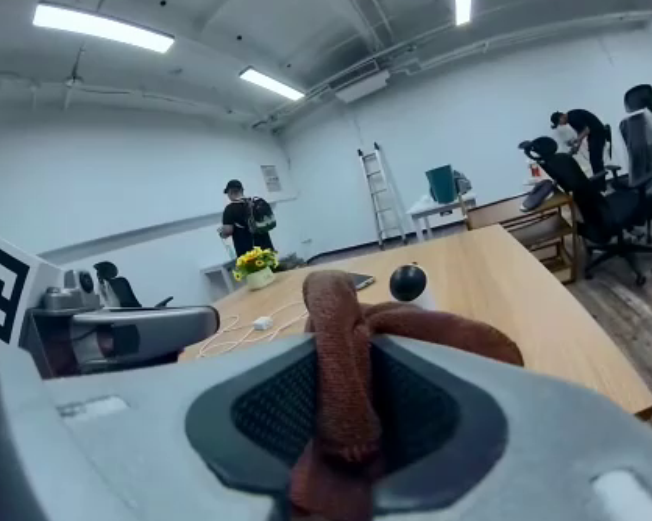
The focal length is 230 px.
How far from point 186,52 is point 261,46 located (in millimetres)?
1013

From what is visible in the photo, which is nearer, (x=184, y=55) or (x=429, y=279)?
(x=429, y=279)

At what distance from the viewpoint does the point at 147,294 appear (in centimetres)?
248.5

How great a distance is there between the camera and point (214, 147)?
3381 millimetres

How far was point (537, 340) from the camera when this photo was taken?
0.234 metres

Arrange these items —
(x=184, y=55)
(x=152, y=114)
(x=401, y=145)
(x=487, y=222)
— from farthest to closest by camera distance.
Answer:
(x=401, y=145), (x=152, y=114), (x=184, y=55), (x=487, y=222)

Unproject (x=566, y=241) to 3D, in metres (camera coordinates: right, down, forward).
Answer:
(2.134, -0.076, 1.501)

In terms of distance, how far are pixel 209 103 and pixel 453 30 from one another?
406.6cm

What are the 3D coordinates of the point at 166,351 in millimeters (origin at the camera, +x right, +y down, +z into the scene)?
(-108, 65, 146)

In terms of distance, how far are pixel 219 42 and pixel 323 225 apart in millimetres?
3667

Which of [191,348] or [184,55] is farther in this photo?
[184,55]

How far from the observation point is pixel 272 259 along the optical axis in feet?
3.692

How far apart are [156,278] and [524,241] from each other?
11.844 ft

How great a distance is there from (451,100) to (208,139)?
13.463 ft

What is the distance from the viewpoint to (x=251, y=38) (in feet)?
7.134

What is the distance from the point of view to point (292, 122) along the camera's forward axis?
4.578 metres

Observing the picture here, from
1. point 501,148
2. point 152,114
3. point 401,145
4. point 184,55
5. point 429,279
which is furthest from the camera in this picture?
point 401,145

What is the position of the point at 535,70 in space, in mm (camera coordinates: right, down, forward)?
(3356, -2905, 2138)

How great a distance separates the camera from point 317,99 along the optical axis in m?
3.966

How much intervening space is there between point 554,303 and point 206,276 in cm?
353.5

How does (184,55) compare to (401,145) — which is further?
(401,145)

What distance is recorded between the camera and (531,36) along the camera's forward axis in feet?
6.053

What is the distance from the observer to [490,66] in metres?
2.491
